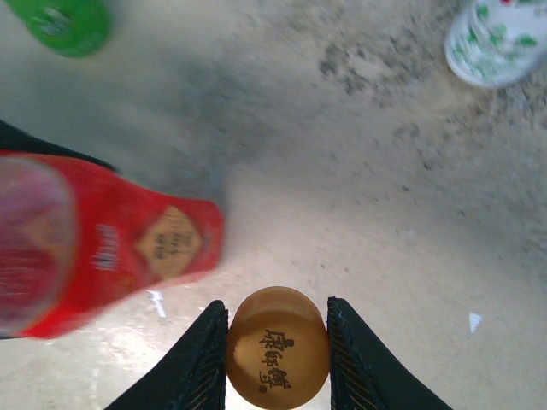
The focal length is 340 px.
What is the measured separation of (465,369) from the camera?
23.6 cm

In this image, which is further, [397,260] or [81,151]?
[81,151]

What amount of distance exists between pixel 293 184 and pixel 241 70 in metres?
0.113

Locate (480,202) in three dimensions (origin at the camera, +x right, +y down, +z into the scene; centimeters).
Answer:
(15.9, -0.1, 25.5)

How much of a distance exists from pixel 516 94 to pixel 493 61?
0.170 ft

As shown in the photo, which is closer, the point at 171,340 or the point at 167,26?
the point at 171,340

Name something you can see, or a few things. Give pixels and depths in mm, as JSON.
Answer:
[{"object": "orange cap", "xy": [279, 346], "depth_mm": 90}]

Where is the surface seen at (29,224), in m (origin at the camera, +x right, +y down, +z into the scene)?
(-0.067, 0.006, 0.091)

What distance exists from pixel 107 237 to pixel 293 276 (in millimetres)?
169

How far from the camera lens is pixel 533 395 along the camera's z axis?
22.9 cm

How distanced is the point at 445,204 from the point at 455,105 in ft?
0.270

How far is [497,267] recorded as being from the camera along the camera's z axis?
0.245 meters

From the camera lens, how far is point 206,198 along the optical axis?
278 millimetres

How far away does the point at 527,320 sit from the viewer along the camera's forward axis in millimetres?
238

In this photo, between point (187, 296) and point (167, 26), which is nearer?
point (187, 296)

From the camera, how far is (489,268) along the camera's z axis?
246 millimetres

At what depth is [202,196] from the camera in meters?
0.278

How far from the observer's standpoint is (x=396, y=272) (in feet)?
0.828
